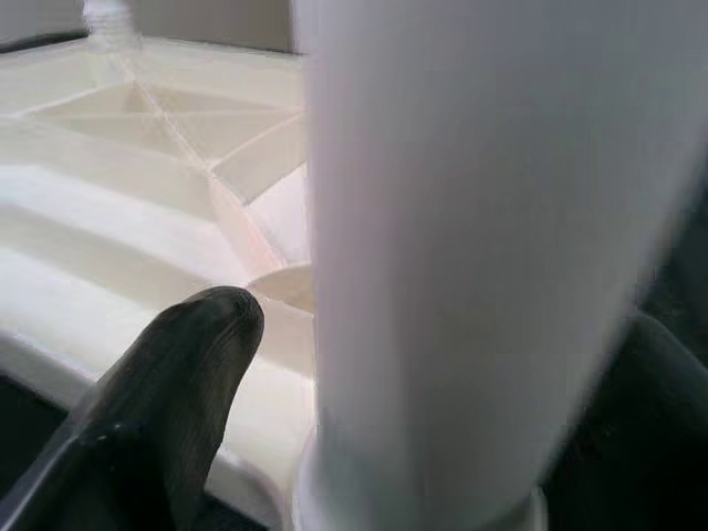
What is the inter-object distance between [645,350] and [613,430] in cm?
1.2

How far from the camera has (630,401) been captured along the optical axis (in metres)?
0.062

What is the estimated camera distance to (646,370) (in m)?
0.063

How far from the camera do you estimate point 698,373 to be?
6.2 cm

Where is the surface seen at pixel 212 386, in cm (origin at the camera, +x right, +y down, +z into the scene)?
(-2.1, 2.0, 6.9)

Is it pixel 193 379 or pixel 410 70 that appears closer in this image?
pixel 410 70

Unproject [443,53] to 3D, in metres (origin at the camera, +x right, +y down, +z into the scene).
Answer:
(0.009, -0.019, 0.043)

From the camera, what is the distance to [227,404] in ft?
0.239

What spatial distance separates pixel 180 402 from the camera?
6.1cm

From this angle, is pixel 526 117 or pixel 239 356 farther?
pixel 239 356

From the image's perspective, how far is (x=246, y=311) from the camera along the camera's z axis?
87 mm

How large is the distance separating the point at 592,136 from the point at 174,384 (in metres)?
0.059

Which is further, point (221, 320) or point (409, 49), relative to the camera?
point (221, 320)

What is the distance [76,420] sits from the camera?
0.057m

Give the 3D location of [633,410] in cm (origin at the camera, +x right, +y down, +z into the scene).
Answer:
(3.9, 2.1, 6.2)

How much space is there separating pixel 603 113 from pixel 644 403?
0.041 m

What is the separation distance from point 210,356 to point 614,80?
64 mm

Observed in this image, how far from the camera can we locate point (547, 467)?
6.6 centimetres

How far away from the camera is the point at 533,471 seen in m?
0.065

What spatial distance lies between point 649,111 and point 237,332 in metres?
0.068
